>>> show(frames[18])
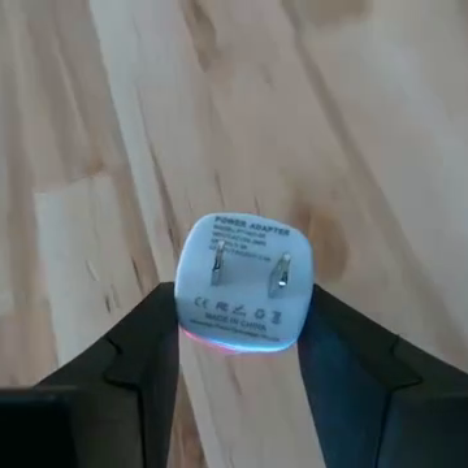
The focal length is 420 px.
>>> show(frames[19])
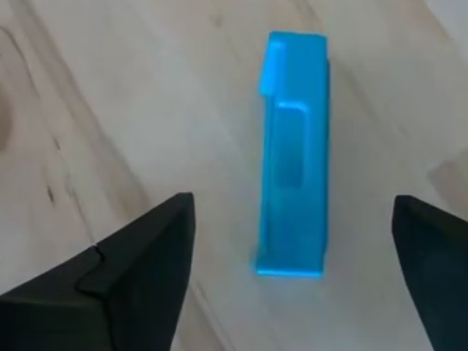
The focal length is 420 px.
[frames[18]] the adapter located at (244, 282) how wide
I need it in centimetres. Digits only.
3.0
